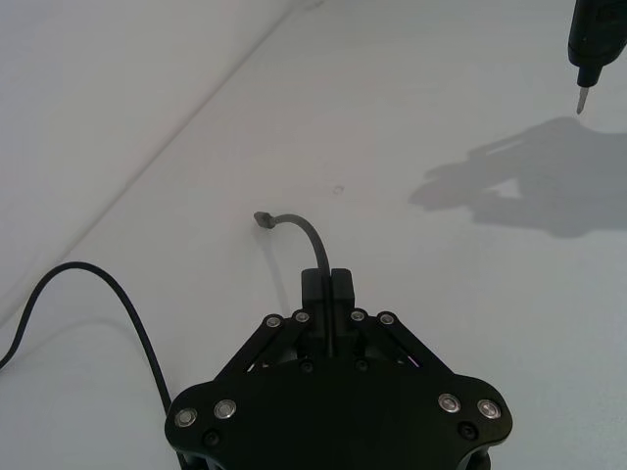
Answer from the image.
farther item, the surface at (x=81, y=379) vs the surface at (x=310, y=325):
The surface at (x=81, y=379)
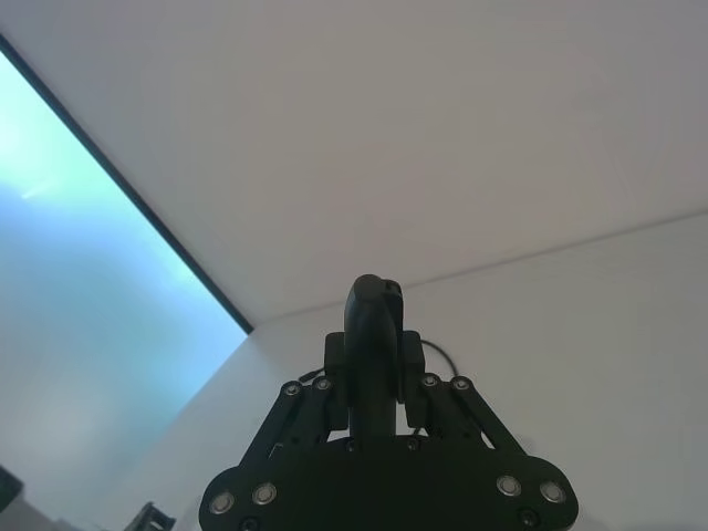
farther item, the surface at (x=204, y=51) vs the surface at (x=184, y=238):
The surface at (x=184, y=238)
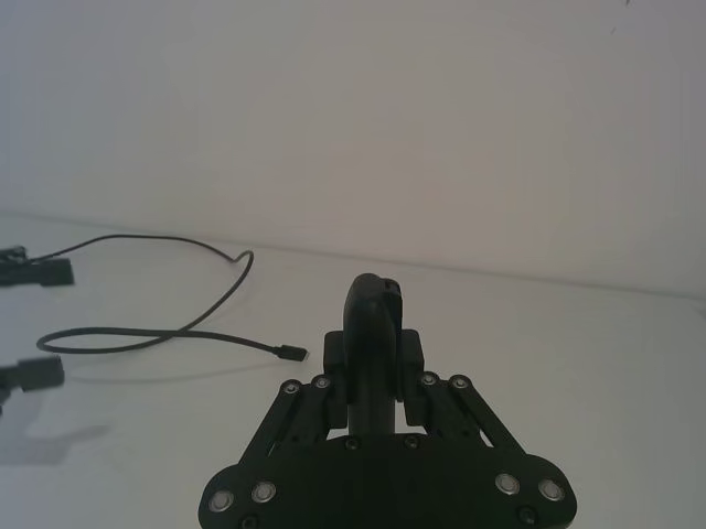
farther item, the surface at (x=42, y=170) vs the surface at (x=467, y=138):
The surface at (x=42, y=170)
